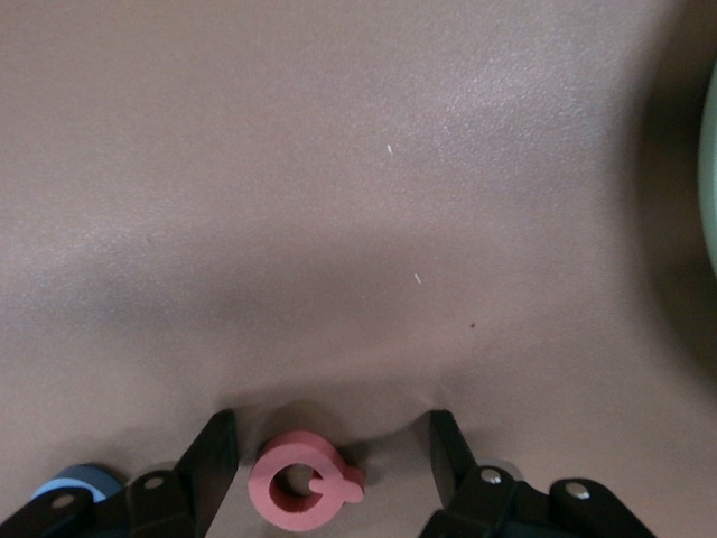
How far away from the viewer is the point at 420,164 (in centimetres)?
13.6

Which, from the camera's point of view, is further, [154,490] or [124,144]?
[124,144]

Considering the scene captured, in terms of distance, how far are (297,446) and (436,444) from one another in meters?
0.046

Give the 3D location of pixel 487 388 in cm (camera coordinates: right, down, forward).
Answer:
(4.3, 4.0, 14.6)

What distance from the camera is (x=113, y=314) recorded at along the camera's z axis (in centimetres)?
14.5

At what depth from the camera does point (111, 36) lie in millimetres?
133

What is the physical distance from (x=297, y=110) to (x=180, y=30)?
0.141 ft

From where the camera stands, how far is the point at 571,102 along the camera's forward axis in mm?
132

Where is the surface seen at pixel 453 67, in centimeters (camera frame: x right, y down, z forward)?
(2.8, -6.2, 13.2)

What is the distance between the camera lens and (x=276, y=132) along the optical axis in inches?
5.35

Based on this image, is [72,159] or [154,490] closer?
[154,490]

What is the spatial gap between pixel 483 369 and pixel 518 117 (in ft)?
0.268

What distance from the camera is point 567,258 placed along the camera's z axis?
0.139 metres

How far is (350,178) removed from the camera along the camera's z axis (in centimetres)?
13.7

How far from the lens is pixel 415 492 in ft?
0.501

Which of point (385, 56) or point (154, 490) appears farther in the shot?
point (385, 56)

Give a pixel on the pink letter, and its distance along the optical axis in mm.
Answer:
(305, 482), 154 mm

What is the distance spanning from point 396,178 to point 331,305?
46 mm
